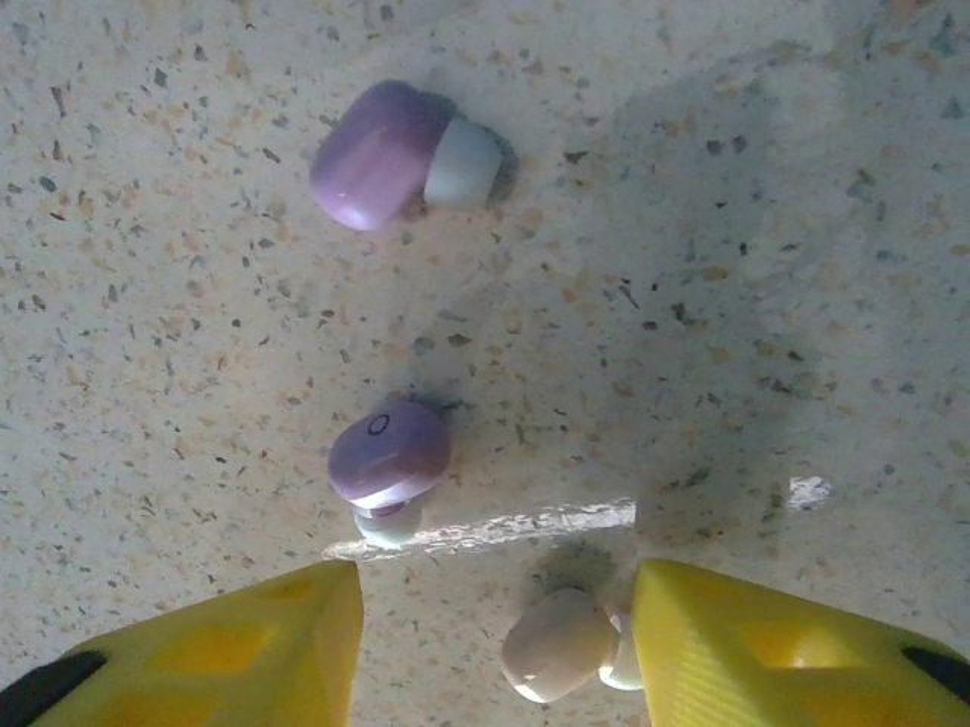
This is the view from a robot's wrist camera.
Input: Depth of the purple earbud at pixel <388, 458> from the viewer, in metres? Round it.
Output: About 0.09 metres
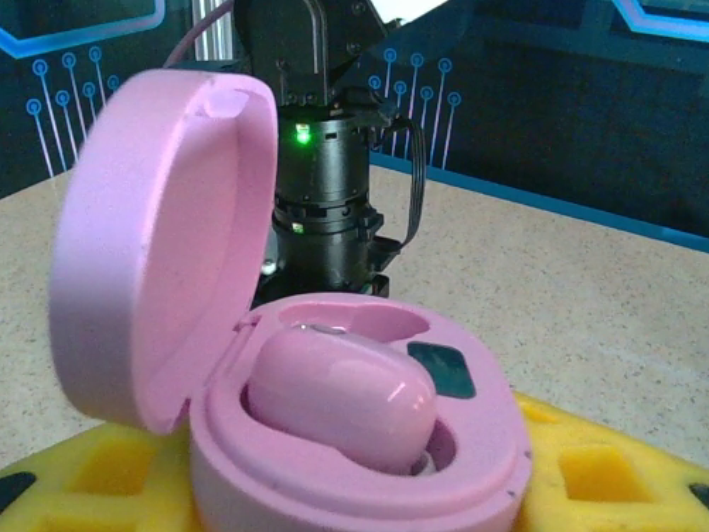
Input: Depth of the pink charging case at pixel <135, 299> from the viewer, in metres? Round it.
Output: About 0.04 metres
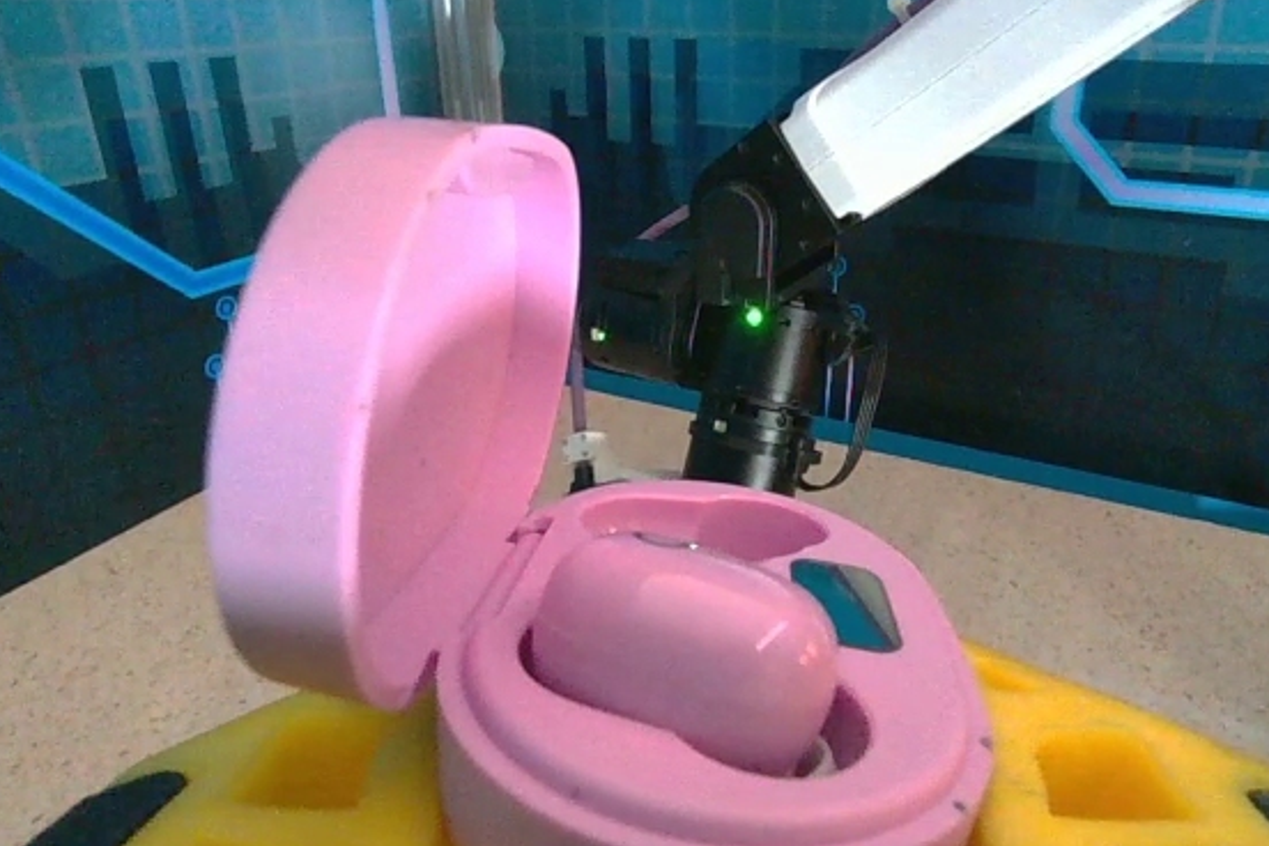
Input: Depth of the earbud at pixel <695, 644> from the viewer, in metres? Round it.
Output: About 0.06 metres
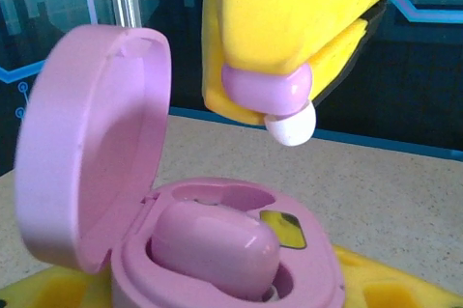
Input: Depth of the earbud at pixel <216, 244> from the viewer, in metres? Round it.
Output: About 0.06 metres
